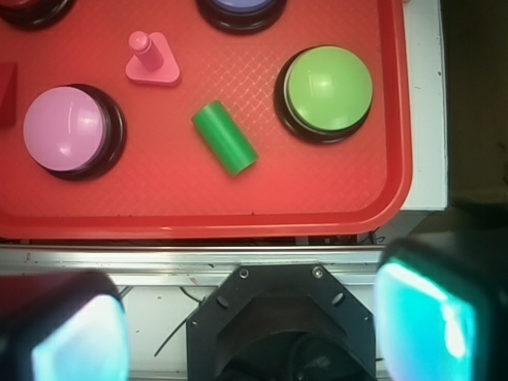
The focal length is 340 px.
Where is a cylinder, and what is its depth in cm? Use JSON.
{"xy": [224, 136], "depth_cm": 27.4}
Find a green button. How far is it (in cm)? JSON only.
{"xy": [329, 90], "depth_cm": 26.7}
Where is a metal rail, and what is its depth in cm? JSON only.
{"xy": [176, 260], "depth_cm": 28.5}
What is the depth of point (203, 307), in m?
0.264
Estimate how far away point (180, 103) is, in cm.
30.2
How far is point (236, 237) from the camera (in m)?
0.293
